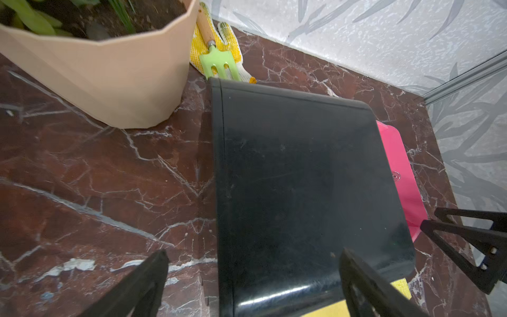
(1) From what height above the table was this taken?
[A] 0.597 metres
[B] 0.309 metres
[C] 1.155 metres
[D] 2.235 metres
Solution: B
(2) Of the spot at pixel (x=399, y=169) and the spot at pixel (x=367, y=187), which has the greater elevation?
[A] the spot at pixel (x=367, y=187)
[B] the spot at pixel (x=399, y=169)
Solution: A
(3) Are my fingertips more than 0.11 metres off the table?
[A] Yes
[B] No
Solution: A
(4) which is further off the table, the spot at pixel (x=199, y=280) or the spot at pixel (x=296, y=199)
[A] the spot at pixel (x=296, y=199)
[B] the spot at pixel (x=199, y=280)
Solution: A
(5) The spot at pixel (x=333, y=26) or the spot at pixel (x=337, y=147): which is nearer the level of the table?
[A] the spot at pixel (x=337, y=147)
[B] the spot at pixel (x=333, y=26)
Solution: B
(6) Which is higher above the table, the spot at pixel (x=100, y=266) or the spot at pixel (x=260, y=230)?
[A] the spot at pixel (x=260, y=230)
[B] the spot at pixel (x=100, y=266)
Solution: A
